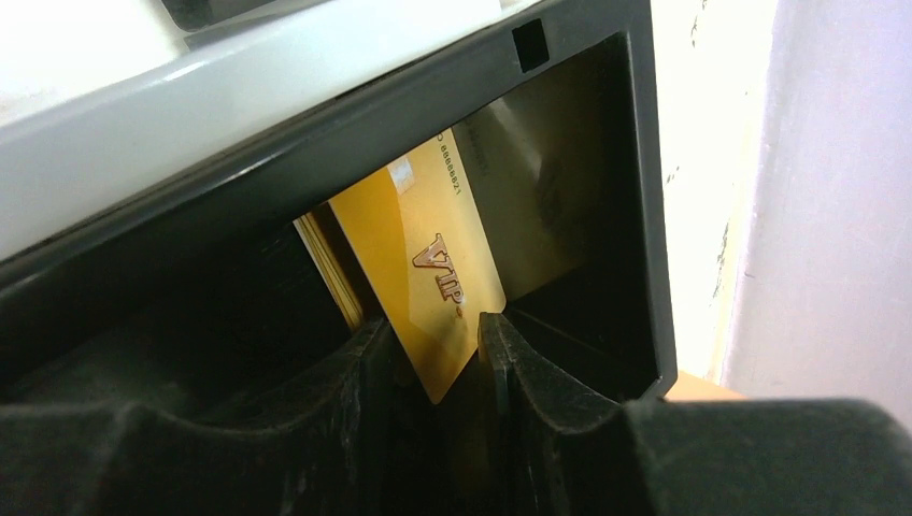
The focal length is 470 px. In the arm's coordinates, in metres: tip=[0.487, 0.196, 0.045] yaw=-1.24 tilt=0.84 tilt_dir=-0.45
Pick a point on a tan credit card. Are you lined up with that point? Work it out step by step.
Tan credit card: at (407, 214)
Spot straight below the gripper: (438, 318)
Gap right in the image ~ -0.010 m
Gap up in the image ~ 0.035 m
Image right, in the arm's axes = (cos(yaw), sin(yaw)) = (cos(-1.24), sin(-1.24)) = (0.325, -0.946)
Image up, in the arm's axes = (-sin(yaw), cos(yaw)) = (0.946, 0.325)
Move = gap right * image right + gap up * image up = -0.010 * (0.325, -0.946) + 0.035 * (0.946, 0.325) = (0.030, 0.021) m
Target = tip + move = (0.487, 0.196) + (0.030, 0.021) = (0.517, 0.217) m
Distance to move = sqrt(0.030**2 + 0.021**2) = 0.037 m
Lined up (within 0.02 m)? 0.037 >= 0.02, so no
